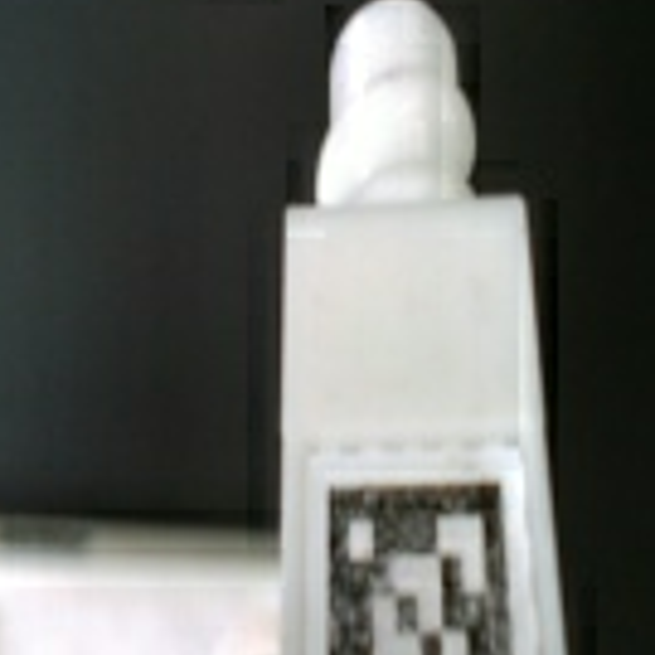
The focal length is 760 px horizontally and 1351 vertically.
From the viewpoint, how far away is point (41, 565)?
197 mm

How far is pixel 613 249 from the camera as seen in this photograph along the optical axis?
21.5 cm

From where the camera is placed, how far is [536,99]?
0.705 feet

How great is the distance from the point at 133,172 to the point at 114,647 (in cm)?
7.1

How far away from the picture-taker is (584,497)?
21.2 centimetres

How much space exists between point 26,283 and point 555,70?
0.484 ft

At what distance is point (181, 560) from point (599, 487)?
0.380 ft

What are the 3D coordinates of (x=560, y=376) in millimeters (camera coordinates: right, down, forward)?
(66, 8, 213)

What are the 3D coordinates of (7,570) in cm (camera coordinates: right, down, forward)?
(-8.1, 3.5, 19.9)

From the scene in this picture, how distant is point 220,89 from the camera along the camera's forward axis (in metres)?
0.212

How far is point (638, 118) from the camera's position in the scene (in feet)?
0.708

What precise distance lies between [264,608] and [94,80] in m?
0.091

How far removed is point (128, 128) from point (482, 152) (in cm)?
9.7

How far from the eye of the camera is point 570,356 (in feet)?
0.699

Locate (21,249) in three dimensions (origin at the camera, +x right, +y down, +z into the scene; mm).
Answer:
(-80, -11, 208)

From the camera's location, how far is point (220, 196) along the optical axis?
210 mm

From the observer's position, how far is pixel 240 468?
207mm

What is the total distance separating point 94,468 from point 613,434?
0.468 feet
